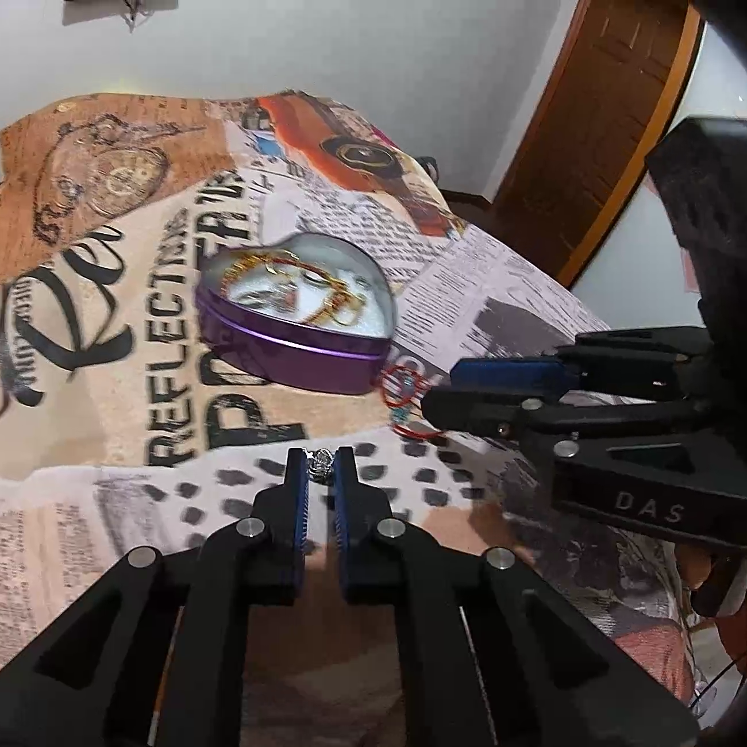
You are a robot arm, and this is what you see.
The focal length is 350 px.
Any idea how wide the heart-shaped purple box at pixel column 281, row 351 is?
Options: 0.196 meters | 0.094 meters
0.094 meters
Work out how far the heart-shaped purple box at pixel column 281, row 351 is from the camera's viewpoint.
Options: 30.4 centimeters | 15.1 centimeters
15.1 centimeters
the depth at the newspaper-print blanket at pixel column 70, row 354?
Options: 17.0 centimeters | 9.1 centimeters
17.0 centimeters
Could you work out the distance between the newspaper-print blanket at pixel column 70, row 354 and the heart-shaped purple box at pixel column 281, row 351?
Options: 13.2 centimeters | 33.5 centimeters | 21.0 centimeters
13.2 centimeters
